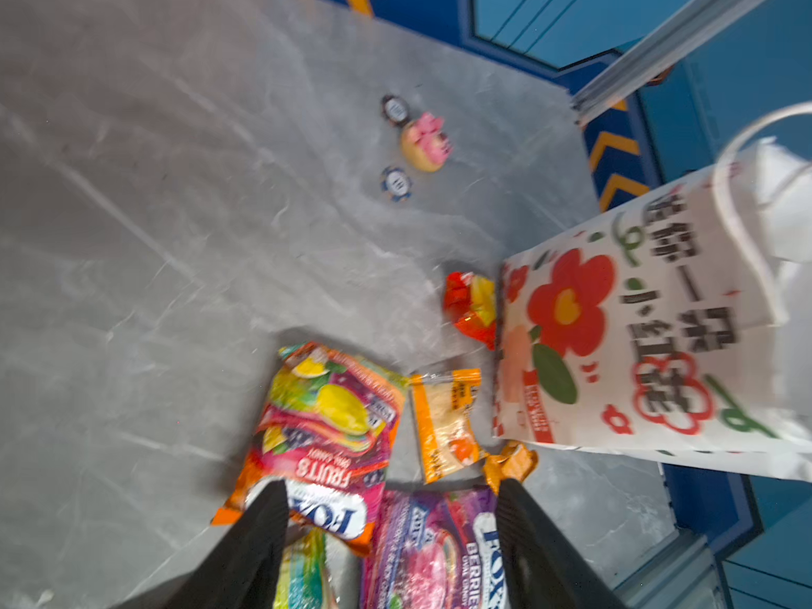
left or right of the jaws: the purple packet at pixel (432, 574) Right, no doubt.
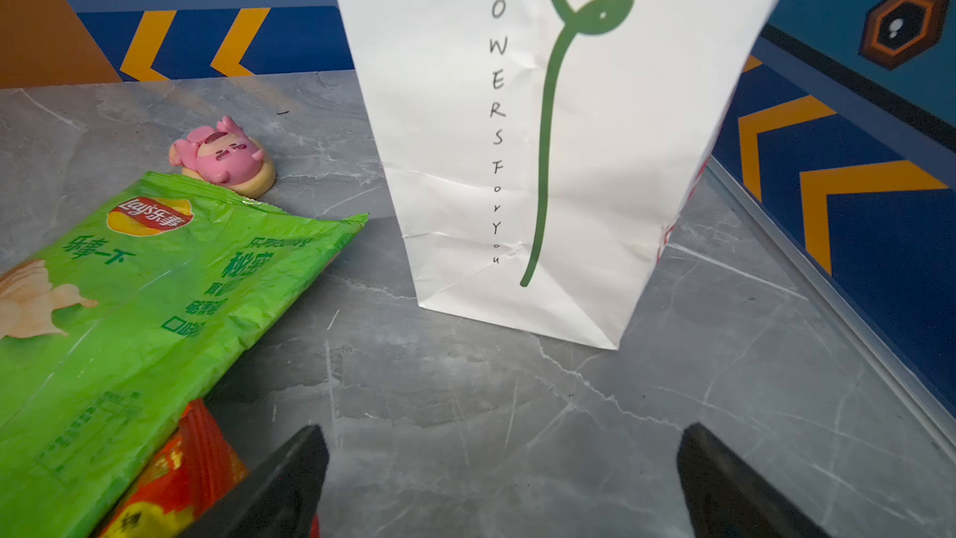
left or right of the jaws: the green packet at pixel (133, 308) Left, no doubt.
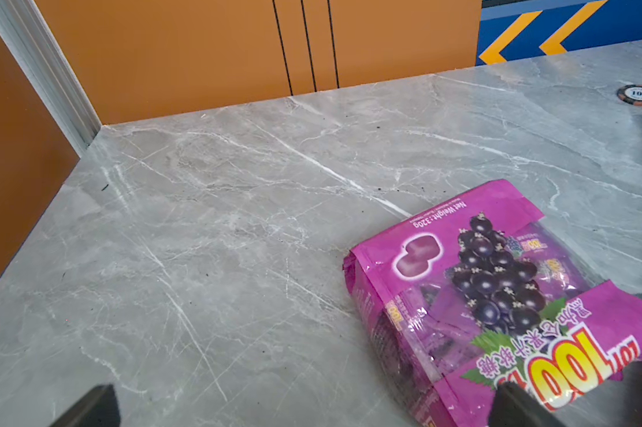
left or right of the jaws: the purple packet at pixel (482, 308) Right, no doubt.
